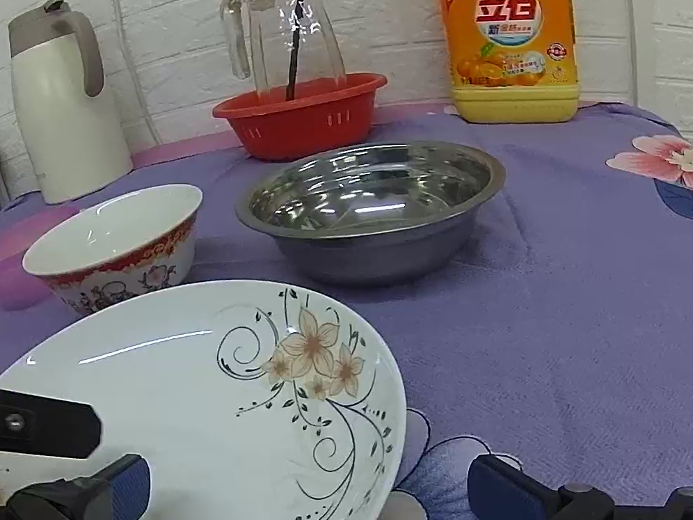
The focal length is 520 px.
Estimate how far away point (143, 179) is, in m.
0.572
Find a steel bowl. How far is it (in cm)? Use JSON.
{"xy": [348, 240], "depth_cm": 22.2}
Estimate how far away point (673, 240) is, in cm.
24.0
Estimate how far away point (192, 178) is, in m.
0.518
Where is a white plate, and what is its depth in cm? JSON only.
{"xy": [259, 400], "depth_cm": 19.6}
